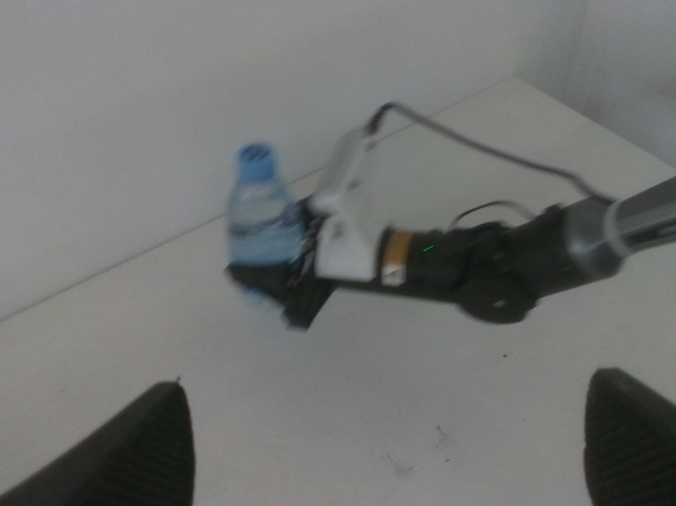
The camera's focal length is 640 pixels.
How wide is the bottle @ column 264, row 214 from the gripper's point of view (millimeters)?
57 millimeters

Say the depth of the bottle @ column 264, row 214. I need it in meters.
0.55 meters

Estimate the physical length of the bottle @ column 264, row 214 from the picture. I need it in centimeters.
10 centimeters

